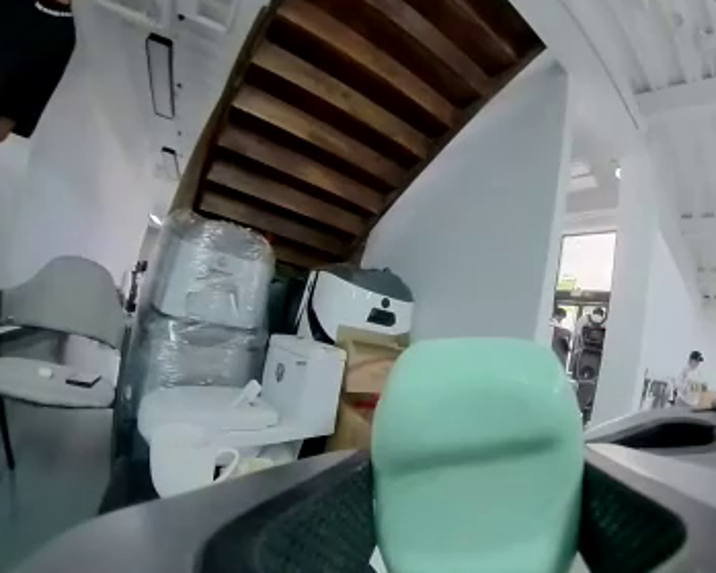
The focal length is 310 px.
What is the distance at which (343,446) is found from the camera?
1146 mm

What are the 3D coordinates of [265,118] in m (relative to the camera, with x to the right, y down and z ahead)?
(-0.576, -0.960, 1.776)

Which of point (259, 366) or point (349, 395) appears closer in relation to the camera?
point (349, 395)

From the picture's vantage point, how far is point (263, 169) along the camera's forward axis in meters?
2.168

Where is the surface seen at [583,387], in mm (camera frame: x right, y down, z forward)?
(1610, 759, 1799)

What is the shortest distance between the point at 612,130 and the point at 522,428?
7.645ft

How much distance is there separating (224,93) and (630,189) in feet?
8.607

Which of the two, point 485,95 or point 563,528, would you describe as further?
point 485,95

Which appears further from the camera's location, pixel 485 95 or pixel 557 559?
pixel 485 95

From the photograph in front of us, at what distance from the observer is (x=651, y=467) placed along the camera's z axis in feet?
0.150

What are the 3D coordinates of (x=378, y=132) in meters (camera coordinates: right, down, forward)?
(0.084, -0.939, 1.839)

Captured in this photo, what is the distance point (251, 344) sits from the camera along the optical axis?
1.432 m

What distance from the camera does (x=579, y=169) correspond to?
2.066 meters

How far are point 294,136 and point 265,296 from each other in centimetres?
101.0

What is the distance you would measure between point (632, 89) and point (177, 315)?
2.765 meters

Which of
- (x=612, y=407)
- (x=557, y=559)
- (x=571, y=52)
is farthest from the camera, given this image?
(x=612, y=407)

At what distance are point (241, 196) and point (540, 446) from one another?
2.525 metres

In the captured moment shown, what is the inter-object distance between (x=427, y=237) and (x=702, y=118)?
6.960 ft

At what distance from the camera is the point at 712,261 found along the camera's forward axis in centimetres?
246.3

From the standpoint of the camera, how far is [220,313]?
4.470 ft

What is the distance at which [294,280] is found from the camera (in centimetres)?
197.8

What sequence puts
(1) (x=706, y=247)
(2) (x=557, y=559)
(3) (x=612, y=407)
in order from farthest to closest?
(1) (x=706, y=247)
(3) (x=612, y=407)
(2) (x=557, y=559)

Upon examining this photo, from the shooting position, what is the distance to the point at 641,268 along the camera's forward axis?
53.55 inches
